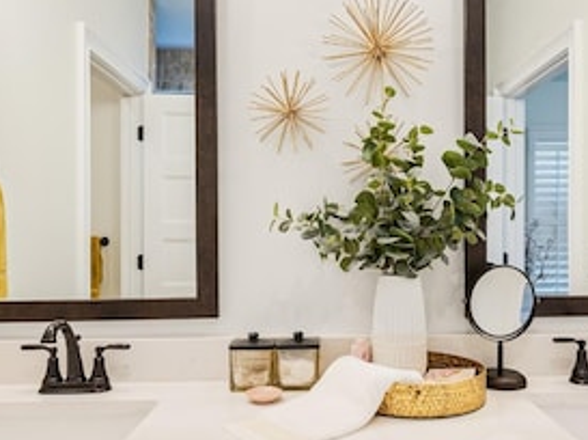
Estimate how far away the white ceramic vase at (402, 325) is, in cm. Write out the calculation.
Endpoints: (402, 276), (397, 370)
Physical size ≈ 20.8 cm
Apparent size = √((402 - 397)² + (370 - 276)²) = 94 px
Focal length ≈ 680 px
Distance from the camera = focal length · physical size / apparent size = 680 · 20.8 / 94 = 150.5 cm
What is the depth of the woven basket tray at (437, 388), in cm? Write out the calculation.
Endpoints: (383, 397), (486, 397)
Physical size ≈ 20.3 cm
Apparent size = 486 - 383 = 103 px
Distance from the camera = focal length · physical size / apparent size = 680 · 20.3 / 103 = 134.0 cm
